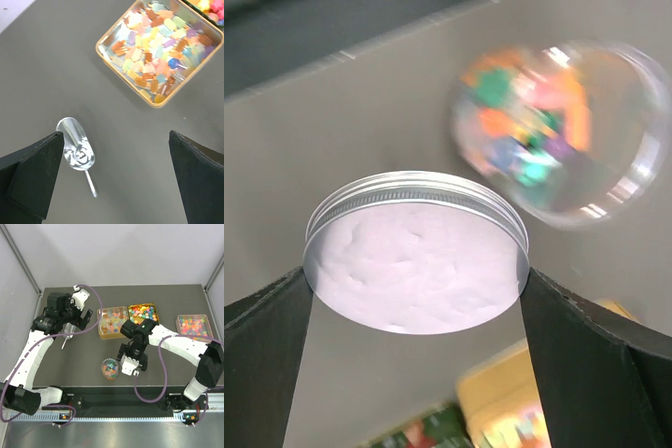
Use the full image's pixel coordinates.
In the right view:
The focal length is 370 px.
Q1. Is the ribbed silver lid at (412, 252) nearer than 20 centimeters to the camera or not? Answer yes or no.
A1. Yes

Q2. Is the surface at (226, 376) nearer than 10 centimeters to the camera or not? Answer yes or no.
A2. Yes

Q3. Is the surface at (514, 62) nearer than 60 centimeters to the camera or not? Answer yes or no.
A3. Yes

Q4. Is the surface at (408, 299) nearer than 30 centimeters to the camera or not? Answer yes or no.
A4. Yes

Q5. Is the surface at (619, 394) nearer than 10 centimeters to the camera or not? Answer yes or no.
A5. Yes

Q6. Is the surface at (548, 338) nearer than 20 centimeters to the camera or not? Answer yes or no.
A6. Yes

